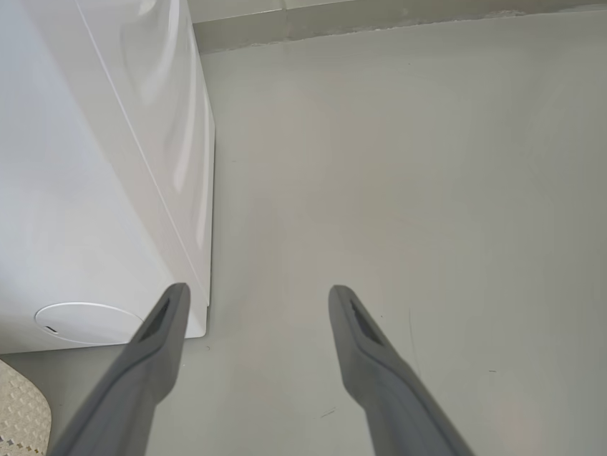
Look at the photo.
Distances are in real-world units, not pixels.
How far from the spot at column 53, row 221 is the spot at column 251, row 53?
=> 0.724 metres
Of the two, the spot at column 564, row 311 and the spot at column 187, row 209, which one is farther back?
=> The spot at column 564, row 311
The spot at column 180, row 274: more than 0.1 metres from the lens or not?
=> Yes
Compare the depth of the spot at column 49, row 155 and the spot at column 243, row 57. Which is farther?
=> The spot at column 243, row 57
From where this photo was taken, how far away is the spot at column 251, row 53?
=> 0.807 metres
